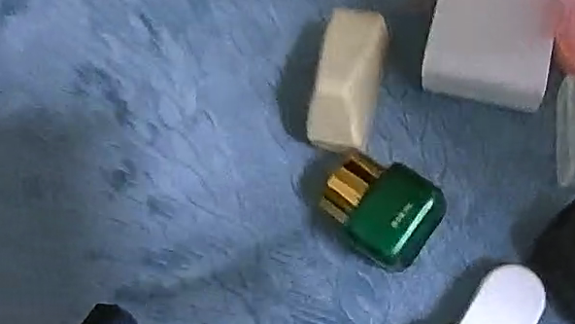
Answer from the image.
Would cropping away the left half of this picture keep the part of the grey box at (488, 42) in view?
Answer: yes
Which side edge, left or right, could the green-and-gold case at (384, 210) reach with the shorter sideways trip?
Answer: right
